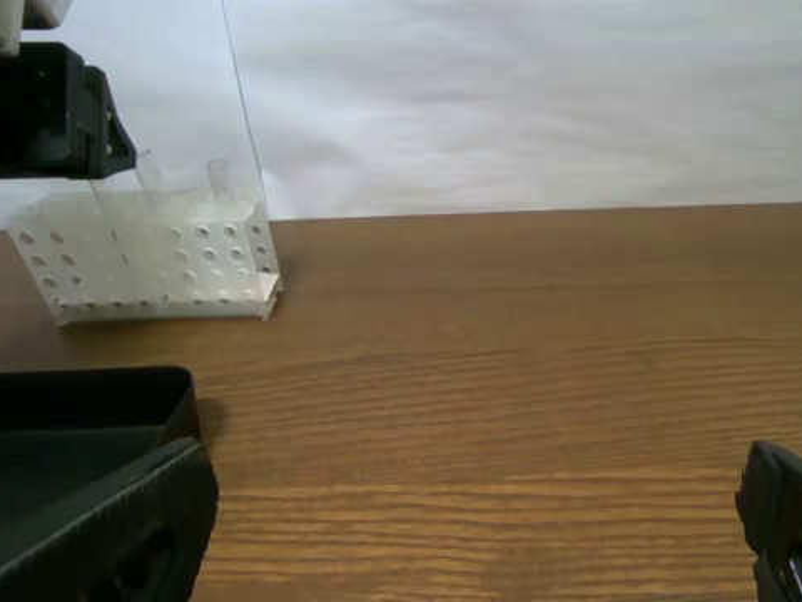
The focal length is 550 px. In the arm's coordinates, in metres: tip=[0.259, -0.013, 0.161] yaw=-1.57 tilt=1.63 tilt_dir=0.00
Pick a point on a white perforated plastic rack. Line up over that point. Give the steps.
White perforated plastic rack: at (152, 251)
Where the gripper would land: below the picture
Offset right in the picture ≈ -0.280 m
Offset up in the picture ≈ 0.303 m
Picture right, in the arm's axes = (cos(yaw), sin(yaw)) = (cos(-1.57), sin(-1.57)) = (0.001, -1.000)
Picture up, in the arm's axes = (-sin(yaw), cos(yaw)) = (1.000, 0.001)
Move = offset right × picture right + offset up × picture up = -0.280 × (0.001, -1.000) + 0.303 × (1.000, 0.001) = (0.303, 0.280) m
New position = tip + move = (0.259, -0.013) + (0.303, 0.280) = (0.562, 0.267) m
Distance to move = √(0.303² + 0.280²) = 0.413 m
Lined up before moving (within 0.02 m)? 0.413 ≥ 0.02, so no
